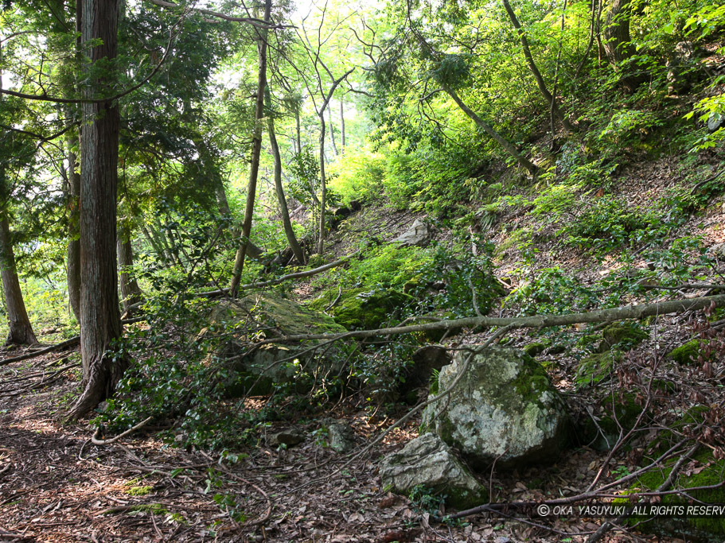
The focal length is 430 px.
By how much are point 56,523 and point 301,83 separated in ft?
64.9

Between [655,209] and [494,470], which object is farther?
[655,209]

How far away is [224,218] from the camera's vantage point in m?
5.38

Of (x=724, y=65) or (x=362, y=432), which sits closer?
(x=362, y=432)

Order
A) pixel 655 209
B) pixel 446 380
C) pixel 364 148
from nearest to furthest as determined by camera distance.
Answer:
pixel 446 380
pixel 655 209
pixel 364 148

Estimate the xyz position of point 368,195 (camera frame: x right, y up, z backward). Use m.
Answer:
(0.26, 2.94, -16.61)

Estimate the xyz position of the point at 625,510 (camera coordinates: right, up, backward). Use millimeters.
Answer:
(1833, -1667, -2909)

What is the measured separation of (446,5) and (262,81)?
4.32 m

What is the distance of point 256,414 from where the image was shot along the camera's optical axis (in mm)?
4992

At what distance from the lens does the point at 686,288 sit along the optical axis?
3966 mm

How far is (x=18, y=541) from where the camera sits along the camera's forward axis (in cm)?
300

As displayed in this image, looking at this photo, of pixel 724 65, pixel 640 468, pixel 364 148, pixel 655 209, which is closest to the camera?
pixel 640 468

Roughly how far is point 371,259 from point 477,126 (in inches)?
230

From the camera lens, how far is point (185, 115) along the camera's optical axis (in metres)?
7.58

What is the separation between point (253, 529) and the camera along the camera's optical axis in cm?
325

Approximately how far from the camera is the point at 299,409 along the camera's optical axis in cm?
557

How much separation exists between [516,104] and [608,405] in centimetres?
1057

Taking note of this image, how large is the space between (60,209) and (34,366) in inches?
129

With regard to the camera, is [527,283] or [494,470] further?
[527,283]

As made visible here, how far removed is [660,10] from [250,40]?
8.42m

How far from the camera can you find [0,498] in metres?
3.73

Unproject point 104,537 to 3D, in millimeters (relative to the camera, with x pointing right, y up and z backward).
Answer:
(-1826, -1886, -3089)

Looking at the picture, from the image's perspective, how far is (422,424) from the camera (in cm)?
457
